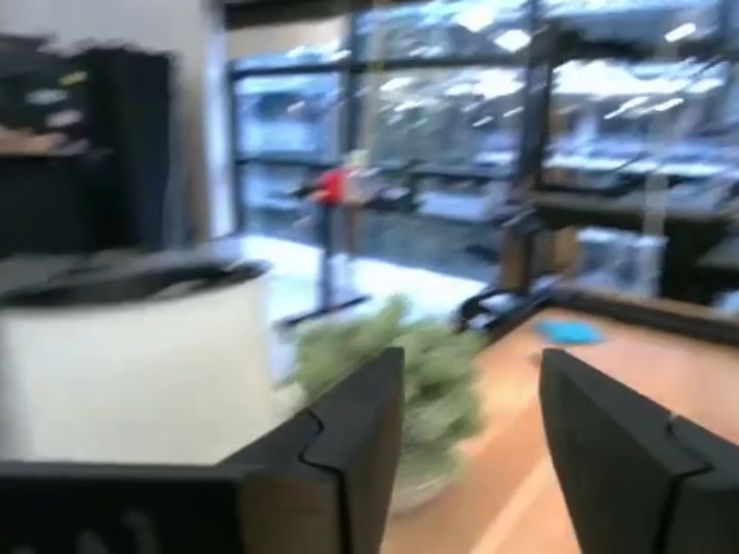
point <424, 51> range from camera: 3165 mm
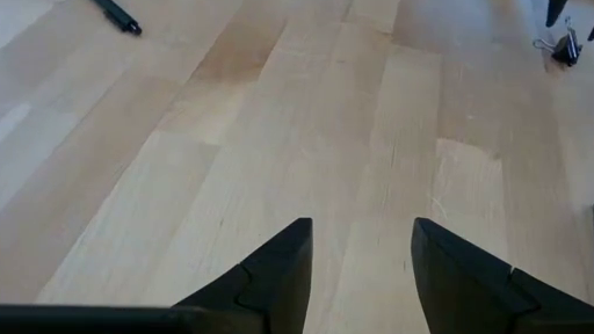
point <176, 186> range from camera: 228 mm
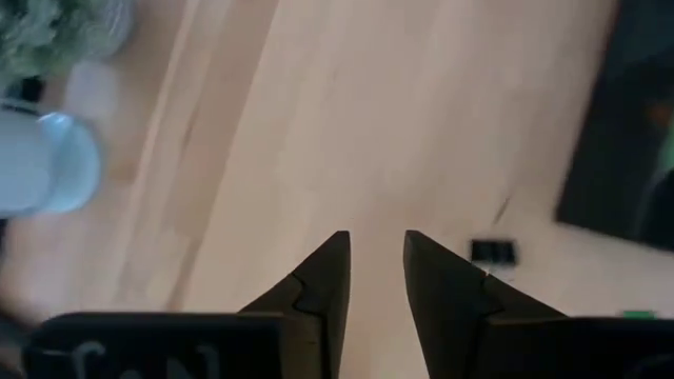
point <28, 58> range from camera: 258 mm
